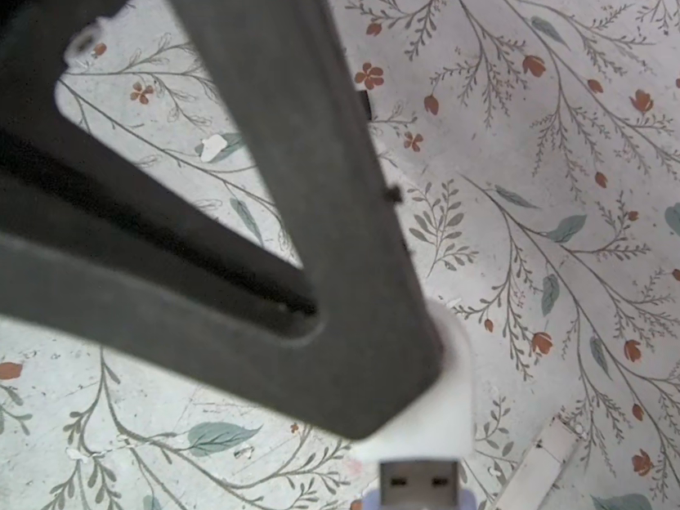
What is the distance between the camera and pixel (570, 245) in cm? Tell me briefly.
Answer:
Roughly 30.1 cm from the viewpoint.
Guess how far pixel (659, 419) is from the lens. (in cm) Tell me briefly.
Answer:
27.2 cm, roughly.
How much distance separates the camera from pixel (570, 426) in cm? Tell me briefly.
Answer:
I'd estimate 26.9 cm.
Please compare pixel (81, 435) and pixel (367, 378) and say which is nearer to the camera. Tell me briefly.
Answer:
Pixel (367, 378), I think.
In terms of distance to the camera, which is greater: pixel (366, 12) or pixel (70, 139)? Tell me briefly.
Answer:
That's pixel (366, 12).
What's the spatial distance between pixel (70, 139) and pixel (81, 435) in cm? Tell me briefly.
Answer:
Around 22.3 cm, point to point.
